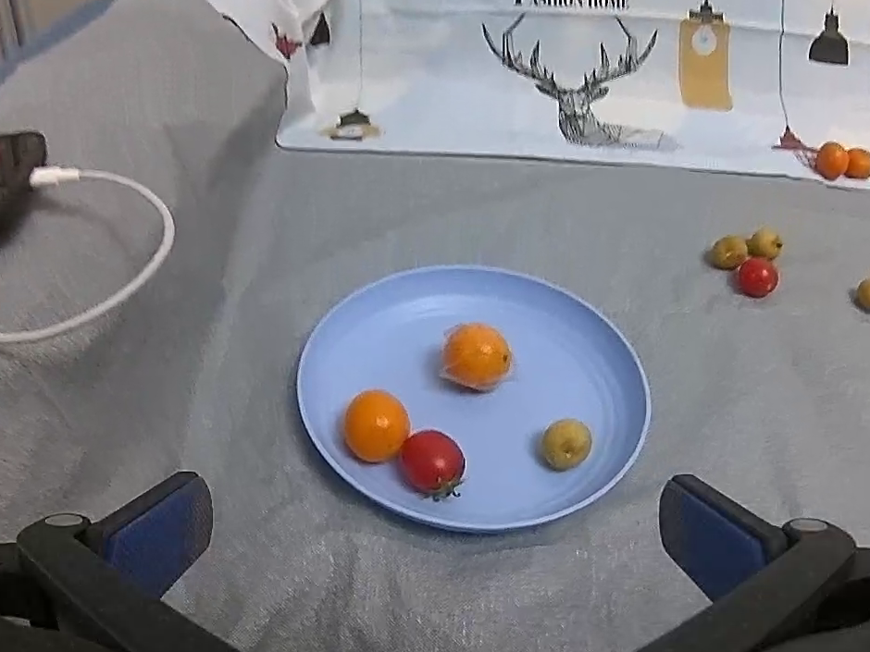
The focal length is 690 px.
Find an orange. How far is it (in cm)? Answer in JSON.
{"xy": [375, 428], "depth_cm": 34.4}
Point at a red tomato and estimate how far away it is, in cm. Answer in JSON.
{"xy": [431, 461], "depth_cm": 33.4}
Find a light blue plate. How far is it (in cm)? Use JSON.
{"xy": [576, 365], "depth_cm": 41.2}
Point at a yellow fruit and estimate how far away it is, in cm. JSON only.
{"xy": [729, 252], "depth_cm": 50.3}
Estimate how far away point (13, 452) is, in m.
0.213
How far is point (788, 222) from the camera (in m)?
0.563
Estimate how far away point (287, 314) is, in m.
0.444
